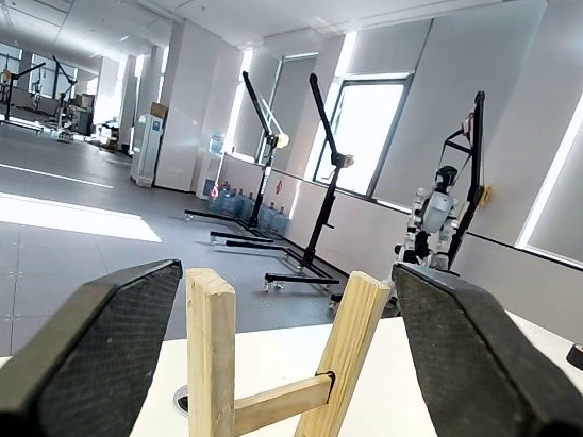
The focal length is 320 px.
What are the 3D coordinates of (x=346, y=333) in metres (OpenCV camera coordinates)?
(0.042, 0.088, 0.239)

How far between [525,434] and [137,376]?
7.6 cm

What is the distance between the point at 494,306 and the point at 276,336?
58.5 centimetres

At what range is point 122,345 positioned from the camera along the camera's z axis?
0.067m

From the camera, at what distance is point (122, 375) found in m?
0.067

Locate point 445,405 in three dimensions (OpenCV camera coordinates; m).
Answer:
(0.033, 0.040, 0.066)

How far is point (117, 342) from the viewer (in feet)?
0.214

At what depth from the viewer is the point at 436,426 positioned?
0.069 m

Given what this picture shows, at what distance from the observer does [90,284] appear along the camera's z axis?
67 mm

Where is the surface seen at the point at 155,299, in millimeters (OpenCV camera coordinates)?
(-35, 21, 83)

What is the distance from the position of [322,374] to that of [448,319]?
0.201 metres

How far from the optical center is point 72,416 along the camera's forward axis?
2.01 inches

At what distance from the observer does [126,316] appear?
0.225 ft

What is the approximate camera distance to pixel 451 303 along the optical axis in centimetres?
6.6

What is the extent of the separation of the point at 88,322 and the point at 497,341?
0.073 meters

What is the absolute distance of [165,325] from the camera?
3.59 inches
